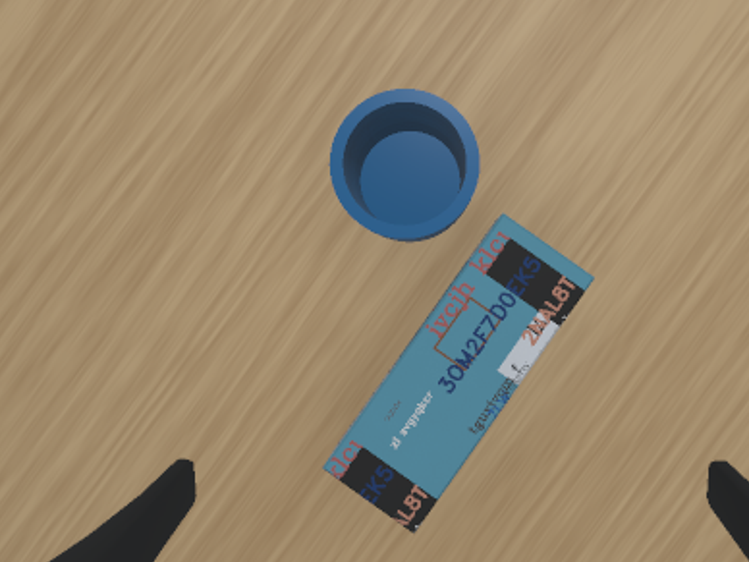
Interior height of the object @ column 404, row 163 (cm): 3.3
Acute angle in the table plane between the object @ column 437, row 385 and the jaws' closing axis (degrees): 54
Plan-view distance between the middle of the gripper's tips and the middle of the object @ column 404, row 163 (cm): 7.6
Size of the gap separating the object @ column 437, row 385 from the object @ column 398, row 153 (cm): 1.0
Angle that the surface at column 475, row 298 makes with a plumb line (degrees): 90
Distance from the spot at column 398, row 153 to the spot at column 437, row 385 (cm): 8.5
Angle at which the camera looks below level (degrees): 84
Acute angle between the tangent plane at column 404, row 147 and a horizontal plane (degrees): 0
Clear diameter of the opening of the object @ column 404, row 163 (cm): 3.8
